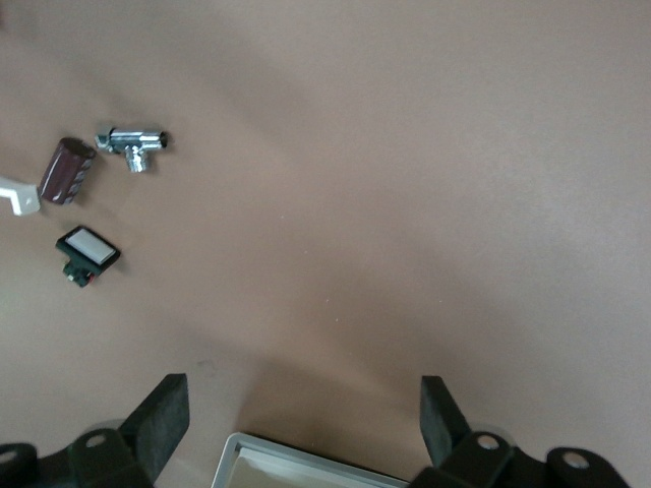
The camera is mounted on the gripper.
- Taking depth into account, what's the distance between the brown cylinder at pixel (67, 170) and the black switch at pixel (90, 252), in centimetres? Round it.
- 8 centimetres
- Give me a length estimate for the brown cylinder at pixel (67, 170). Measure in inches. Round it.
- 3 inches
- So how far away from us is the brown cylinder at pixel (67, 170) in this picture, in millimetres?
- 360 millimetres
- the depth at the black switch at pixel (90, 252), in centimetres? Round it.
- 39 centimetres
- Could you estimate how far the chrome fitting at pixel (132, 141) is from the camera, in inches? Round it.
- 14 inches
